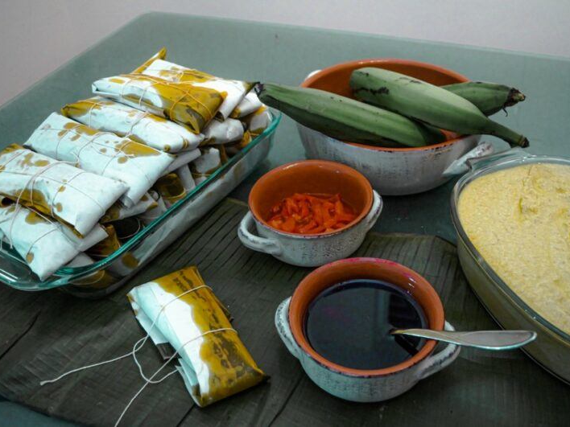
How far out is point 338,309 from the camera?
0.59m

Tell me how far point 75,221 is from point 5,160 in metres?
0.20

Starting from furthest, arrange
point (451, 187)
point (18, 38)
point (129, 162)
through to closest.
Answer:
point (18, 38)
point (451, 187)
point (129, 162)

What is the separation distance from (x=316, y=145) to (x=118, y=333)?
38 cm

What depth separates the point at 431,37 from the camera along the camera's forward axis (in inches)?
72.8

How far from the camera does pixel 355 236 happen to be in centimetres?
68

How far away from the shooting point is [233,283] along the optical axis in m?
0.72

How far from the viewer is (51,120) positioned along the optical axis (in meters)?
0.81

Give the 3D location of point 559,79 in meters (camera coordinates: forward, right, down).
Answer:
(1.00, 0.51, -0.25)

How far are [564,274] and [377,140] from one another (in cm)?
30

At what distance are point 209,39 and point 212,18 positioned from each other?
10 centimetres

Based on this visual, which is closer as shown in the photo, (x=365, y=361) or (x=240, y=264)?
(x=365, y=361)

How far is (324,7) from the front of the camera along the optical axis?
193cm

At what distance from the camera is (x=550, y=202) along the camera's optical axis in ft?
2.16

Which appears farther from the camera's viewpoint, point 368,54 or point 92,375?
point 368,54

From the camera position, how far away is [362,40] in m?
1.18

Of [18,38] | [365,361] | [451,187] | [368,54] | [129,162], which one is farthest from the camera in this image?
[18,38]

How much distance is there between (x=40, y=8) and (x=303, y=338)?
73.4 inches

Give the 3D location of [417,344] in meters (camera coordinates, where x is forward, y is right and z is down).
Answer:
(0.55, 0.13, 0.13)

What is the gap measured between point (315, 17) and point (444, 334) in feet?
5.44

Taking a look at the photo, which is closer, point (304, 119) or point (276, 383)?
point (276, 383)

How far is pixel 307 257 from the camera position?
687 millimetres

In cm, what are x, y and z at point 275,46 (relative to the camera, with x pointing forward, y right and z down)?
(119, -2, -37)
